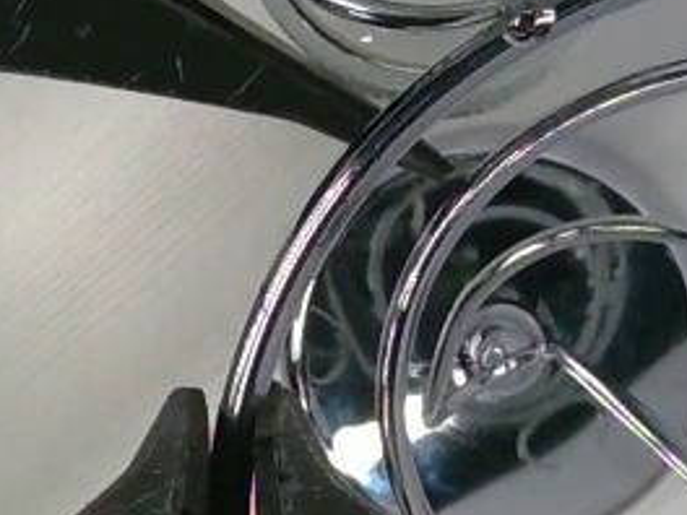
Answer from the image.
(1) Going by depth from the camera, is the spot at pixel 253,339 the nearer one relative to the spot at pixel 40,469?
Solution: yes
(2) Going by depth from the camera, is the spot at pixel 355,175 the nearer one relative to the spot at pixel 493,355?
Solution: yes
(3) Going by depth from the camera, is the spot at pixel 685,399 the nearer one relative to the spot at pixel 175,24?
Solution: no
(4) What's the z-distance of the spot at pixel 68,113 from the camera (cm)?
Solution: 36.8 centimeters
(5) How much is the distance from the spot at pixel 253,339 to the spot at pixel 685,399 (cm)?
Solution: 26.4 centimeters
